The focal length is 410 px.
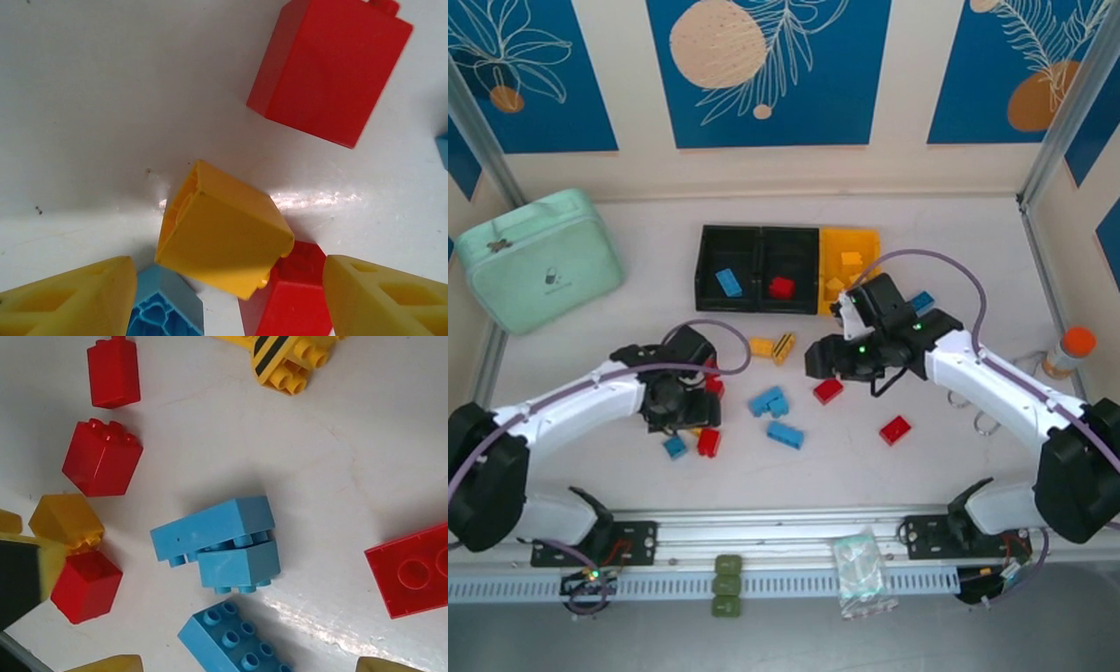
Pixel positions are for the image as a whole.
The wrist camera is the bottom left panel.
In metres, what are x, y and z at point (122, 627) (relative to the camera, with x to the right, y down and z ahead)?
(-0.077, 0.093, 0.304)

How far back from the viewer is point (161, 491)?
272 mm

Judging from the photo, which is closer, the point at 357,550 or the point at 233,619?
the point at 357,550

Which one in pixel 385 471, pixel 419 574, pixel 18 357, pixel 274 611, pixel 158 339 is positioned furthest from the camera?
pixel 18 357

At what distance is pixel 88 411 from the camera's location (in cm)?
30.9

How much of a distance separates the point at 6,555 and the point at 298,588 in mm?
158

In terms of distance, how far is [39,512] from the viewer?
299mm

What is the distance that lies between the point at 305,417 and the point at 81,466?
0.486 ft

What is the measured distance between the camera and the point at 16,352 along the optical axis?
358 millimetres

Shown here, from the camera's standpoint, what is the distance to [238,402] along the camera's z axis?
233mm

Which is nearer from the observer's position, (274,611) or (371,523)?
(371,523)

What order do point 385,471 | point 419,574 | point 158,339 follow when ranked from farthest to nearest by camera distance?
point 158,339 > point 385,471 > point 419,574

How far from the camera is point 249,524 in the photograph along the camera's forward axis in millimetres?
204

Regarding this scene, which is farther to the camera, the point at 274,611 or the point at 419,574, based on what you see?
the point at 274,611

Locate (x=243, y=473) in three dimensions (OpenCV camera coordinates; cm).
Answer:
(1.1, -1.7, 23.4)

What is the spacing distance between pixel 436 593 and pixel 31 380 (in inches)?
13.37

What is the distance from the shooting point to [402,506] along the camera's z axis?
185 millimetres

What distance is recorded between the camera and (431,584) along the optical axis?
15.9 cm

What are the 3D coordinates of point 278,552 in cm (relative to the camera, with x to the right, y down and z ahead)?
(3.0, 2.7, 22.4)

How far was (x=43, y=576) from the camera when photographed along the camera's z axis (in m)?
0.24

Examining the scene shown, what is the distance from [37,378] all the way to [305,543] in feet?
0.87

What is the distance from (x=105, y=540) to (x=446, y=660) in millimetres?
236

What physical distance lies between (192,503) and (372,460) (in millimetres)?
113
